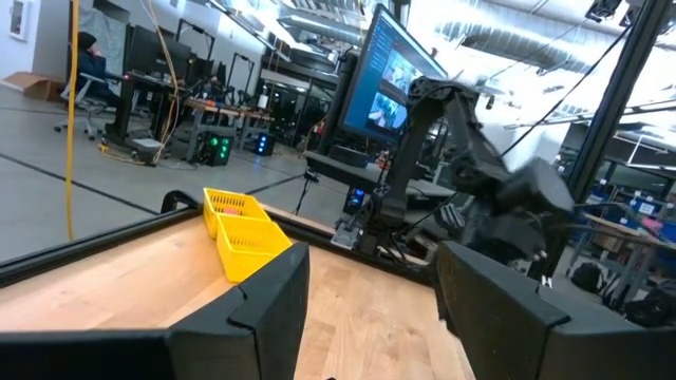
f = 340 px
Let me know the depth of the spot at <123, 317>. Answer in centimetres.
~37.3 centimetres

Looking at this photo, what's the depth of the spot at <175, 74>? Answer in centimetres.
~420.2 centimetres

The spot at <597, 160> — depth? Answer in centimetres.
~66.3 centimetres

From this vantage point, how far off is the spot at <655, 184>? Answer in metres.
~4.305 metres

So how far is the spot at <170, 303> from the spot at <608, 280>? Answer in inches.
~188.9 inches

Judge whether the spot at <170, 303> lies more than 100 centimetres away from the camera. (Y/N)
N

